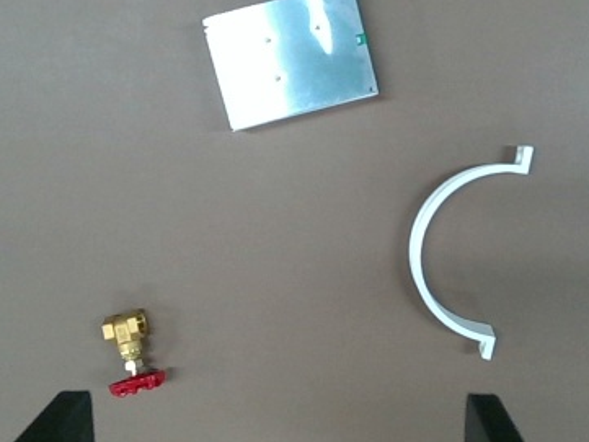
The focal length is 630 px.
Considering only the vertical axis of the image, is the white curved bracket down or up from the silver metal plate at (289, 56)? Answer: down
For the silver metal plate at (289, 56) to end up at the white curved bracket, does it shift right or left? Answer: right
Is the silver metal plate at (289, 56) less than 0.2 m in width? Answer: Yes.
